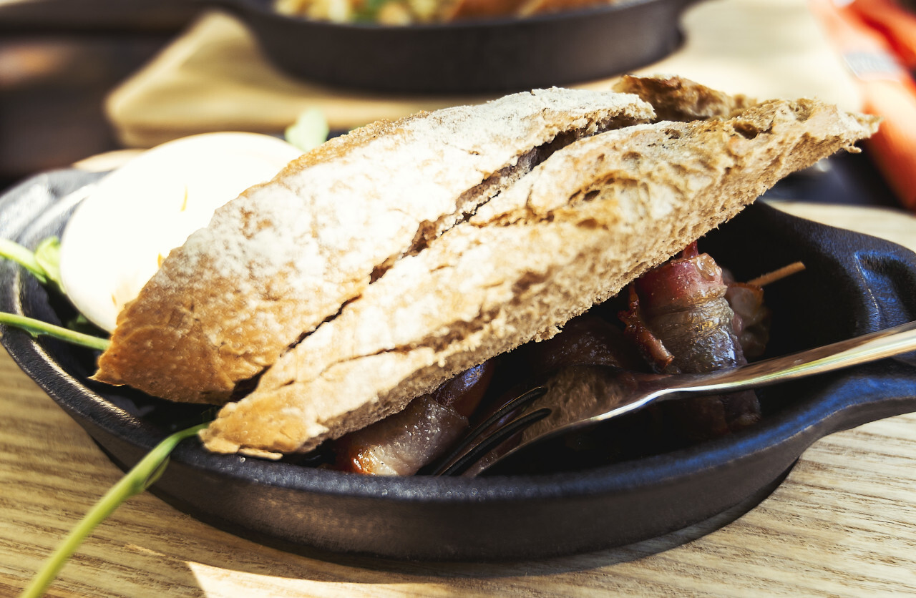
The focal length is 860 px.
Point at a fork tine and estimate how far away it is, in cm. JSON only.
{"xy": [486, 430], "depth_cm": 17.7}
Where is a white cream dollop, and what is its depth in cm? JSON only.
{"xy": [156, 213], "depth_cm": 20.7}
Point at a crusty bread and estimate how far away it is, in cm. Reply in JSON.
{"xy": [527, 267], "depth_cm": 15.4}
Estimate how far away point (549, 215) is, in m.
0.160
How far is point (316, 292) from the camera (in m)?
0.160
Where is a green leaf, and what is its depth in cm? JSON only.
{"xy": [51, 260], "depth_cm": 22.1}
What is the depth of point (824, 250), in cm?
19.0
